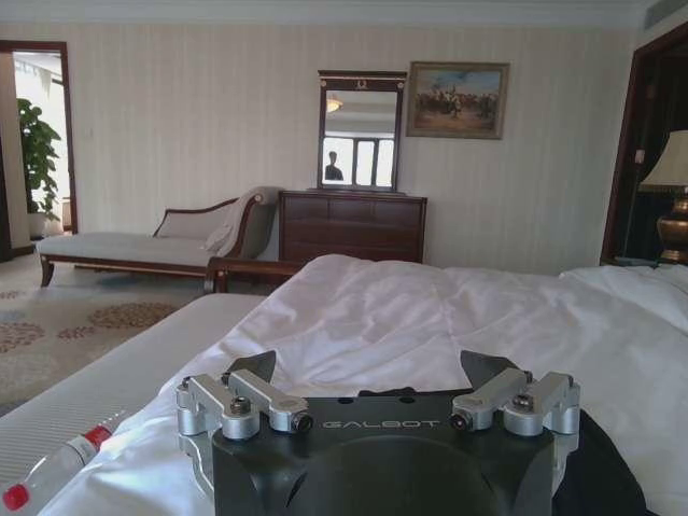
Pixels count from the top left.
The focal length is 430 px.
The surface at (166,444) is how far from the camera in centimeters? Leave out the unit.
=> 46
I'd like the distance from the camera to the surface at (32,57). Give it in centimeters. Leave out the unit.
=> 402
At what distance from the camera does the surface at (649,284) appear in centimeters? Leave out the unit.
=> 138
